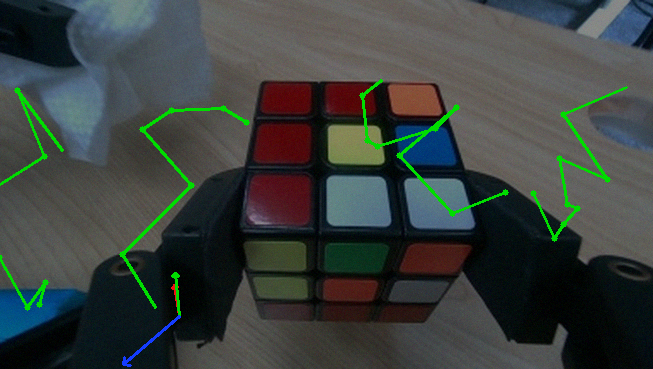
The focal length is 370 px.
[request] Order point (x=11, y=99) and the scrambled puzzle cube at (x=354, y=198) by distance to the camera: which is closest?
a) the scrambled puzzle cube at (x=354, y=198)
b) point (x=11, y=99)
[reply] a)
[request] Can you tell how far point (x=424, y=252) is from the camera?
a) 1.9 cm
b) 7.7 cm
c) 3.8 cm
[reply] b)
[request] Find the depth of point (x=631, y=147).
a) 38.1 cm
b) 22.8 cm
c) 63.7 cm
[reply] b)
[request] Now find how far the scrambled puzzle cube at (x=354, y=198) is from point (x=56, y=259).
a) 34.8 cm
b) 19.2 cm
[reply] b)
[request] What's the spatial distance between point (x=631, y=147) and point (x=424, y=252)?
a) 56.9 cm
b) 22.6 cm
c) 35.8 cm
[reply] b)
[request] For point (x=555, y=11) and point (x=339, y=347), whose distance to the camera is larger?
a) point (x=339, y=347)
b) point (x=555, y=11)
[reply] b)
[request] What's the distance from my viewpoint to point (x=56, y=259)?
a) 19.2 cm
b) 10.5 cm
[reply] a)
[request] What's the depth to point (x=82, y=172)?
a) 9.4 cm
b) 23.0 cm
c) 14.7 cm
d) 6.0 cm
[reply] b)
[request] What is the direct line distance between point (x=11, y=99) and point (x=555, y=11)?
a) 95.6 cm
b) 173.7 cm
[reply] b)
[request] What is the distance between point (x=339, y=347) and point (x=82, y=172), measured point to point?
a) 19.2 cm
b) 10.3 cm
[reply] a)
